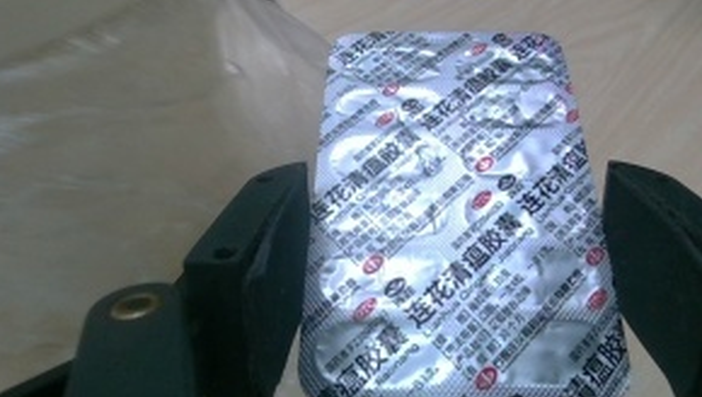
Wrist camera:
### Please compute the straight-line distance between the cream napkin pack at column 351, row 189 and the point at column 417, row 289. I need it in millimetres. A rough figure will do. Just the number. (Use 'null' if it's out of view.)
null

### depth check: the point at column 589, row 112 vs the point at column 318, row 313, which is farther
point at column 589, row 112

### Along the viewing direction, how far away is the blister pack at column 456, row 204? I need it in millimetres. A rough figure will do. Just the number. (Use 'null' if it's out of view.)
98

